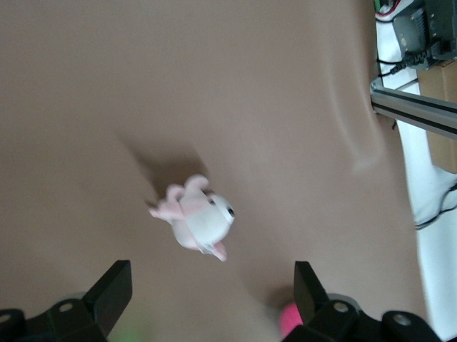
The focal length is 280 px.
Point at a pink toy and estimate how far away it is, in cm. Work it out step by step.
Location: (201, 217)
Opposite edges: (178, 241), (222, 198)
Size in pixels = sqrt((222 - 178)^2 + (241 - 198)^2) = 62 px
Actual size: about 10.8 cm
Distance from the camera = focal length * actual size / size in pixels = 280 * 10.8 / 62 = 48.8 cm
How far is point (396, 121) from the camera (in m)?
0.629
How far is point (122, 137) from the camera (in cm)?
53.5
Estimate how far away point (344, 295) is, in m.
0.874
